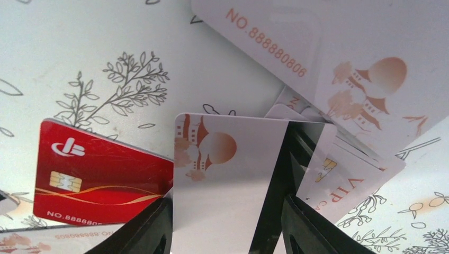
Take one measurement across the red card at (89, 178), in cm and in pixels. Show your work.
Actual span ≈ 4.7 cm
Edges: (37, 166), (162, 195)
Apparent span = √((162 - 37)² + (195 - 166)²) = 128 px
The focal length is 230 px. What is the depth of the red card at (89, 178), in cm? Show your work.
Depth = focal length × actual span / apparent span = 230 × 4.7 / 128 = 8.4 cm
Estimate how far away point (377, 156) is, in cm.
8.6
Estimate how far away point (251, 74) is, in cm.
6.8
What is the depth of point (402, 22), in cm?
6.1
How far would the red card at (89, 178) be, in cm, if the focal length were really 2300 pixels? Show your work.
Depth = focal length × actual span / apparent span = 2300 × 4.7 / 128 = 84.5 cm
